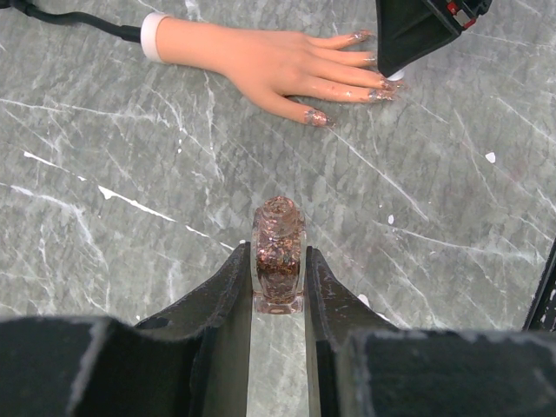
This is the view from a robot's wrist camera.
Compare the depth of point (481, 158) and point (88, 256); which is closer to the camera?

The nearer one is point (481, 158).

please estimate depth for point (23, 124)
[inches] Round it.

Close to 18 inches.

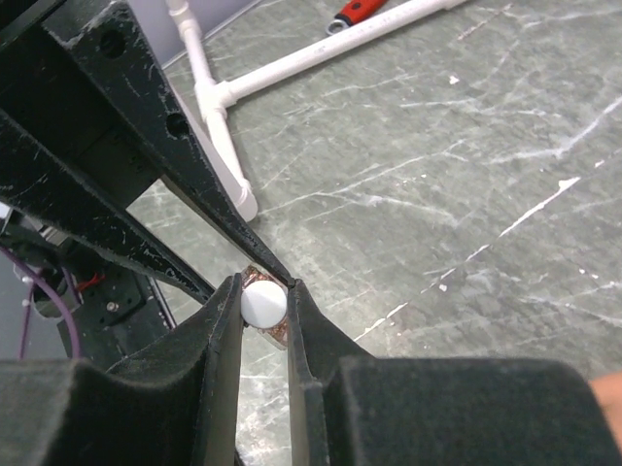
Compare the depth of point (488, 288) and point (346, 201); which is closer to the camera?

The nearer one is point (488, 288).

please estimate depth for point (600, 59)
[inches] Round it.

Close to 19 inches.

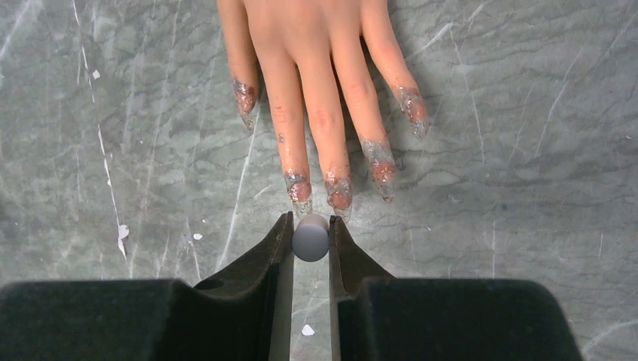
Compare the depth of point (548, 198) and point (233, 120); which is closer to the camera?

The nearer one is point (548, 198).

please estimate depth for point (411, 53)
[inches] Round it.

Close to 6 inches.

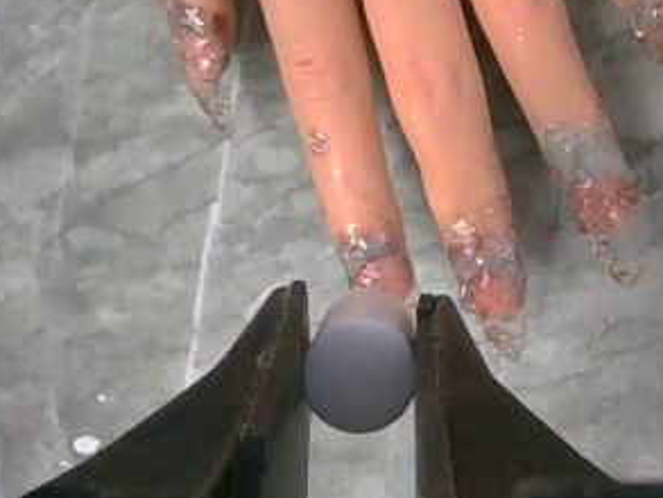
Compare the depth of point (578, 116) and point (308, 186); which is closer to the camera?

The nearer one is point (578, 116).

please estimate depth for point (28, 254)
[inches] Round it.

Close to 10 inches.

